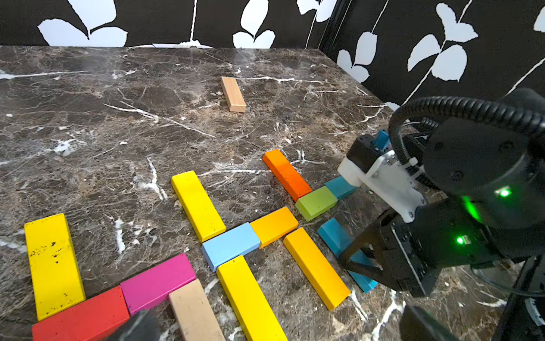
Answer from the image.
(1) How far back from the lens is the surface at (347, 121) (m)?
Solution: Roughly 0.574 meters.
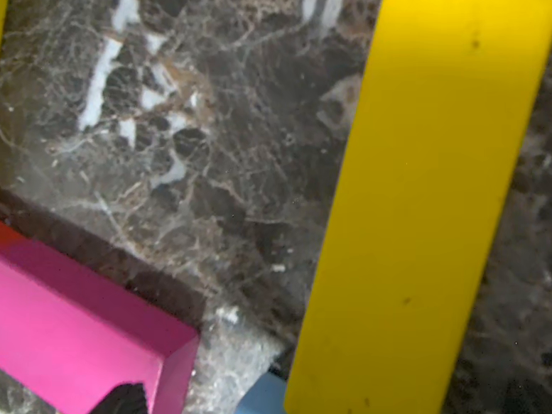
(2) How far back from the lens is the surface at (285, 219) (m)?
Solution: Roughly 0.115 meters.
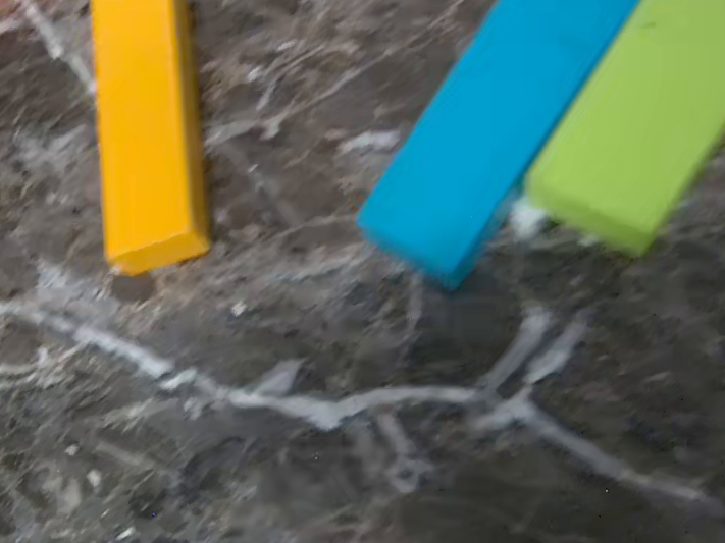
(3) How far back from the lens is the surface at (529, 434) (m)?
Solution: Roughly 0.179 meters.
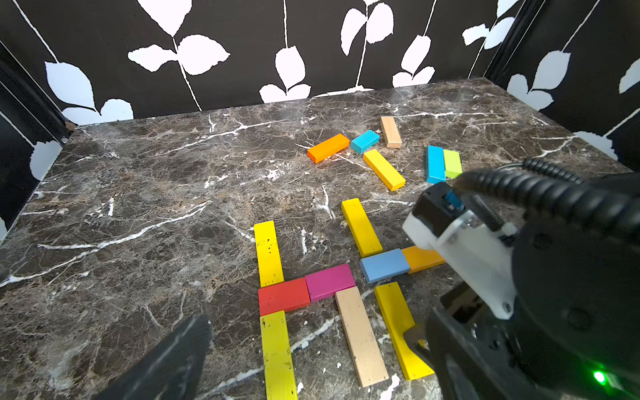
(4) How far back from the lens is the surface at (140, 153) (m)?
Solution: Roughly 0.443 meters.
